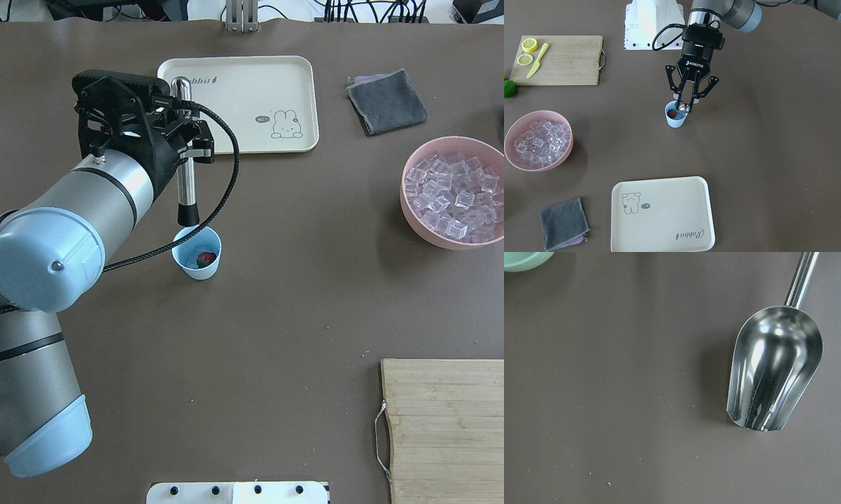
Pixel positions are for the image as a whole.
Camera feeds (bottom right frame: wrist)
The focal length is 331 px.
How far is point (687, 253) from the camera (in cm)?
41.7
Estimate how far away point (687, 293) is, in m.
0.415
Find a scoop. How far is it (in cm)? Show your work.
Location: (773, 365)
Endpoints: (749, 318), (820, 335)
Apparent size = √((820 − 749)² + (335 − 318)²) = 73 px
Actual size ≈ 8.0 cm
Depth = focal length × actual size / apparent size = 331 × 8.0 / 73 = 36.3 cm
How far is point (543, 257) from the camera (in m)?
0.379
